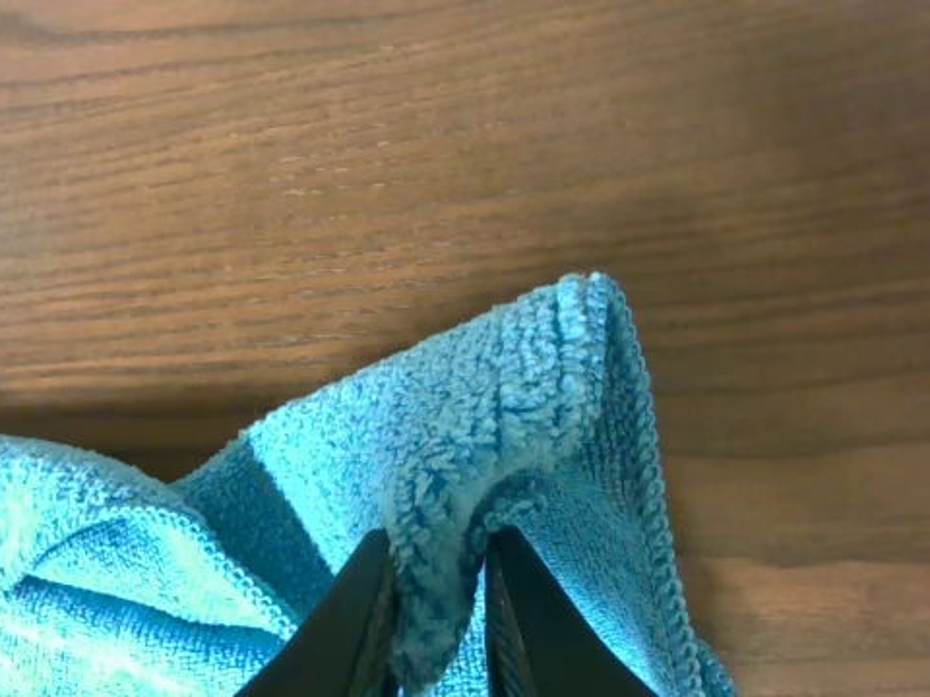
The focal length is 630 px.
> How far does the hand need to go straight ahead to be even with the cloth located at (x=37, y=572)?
51 mm.
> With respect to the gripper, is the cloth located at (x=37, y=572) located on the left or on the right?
The answer is left.
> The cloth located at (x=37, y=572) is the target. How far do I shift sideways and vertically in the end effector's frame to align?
Shift 103 mm to the left and 50 mm down.
